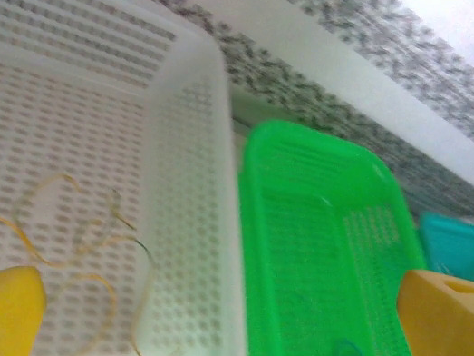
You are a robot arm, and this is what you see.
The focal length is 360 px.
Query: If the white basket at (65, 74) were knocked straight sideways toward the closer of the photo's left and right edges, which edge would it head for, right or left?
Result: left
Query: Would turning the camera left swing it away from or toward the white basket at (65, 74)?
Result: toward
